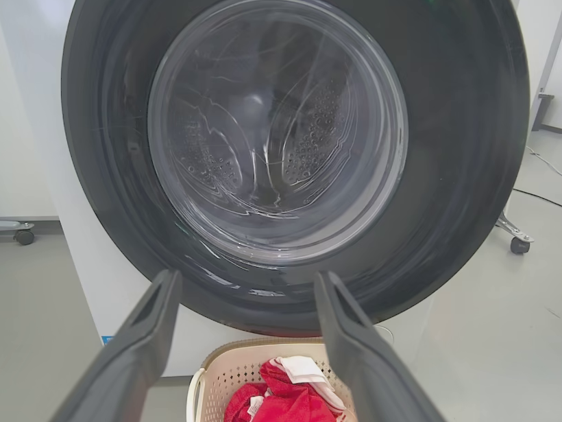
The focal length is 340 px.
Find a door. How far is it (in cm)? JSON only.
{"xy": [465, 121], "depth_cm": 30.1}
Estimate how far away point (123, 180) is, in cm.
41.6
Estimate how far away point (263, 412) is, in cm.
48.2
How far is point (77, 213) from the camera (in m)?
0.459
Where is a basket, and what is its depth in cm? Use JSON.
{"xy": [226, 376], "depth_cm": 53.2}
